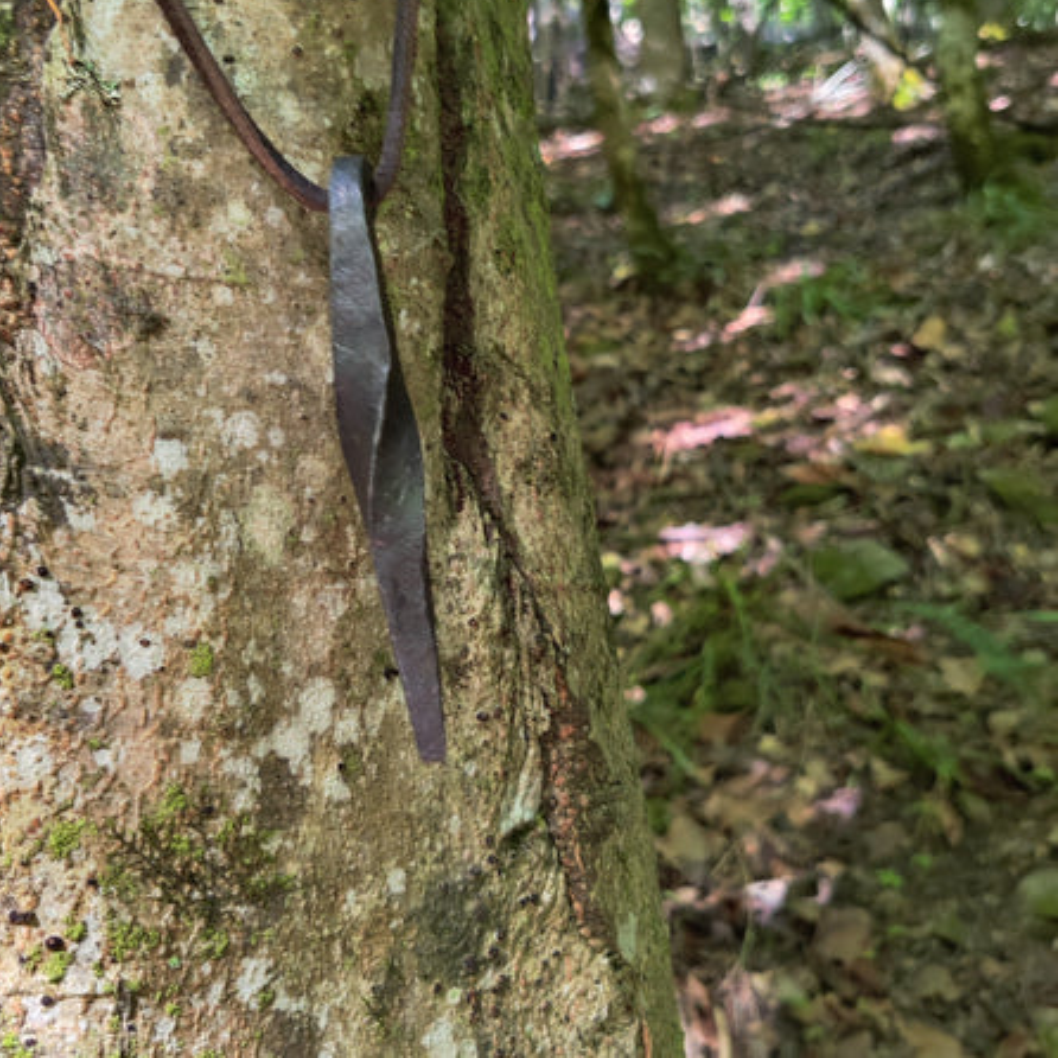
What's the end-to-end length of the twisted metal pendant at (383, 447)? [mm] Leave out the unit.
75

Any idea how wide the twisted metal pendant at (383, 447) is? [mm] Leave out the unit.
9

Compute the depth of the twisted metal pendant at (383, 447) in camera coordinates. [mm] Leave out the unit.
175

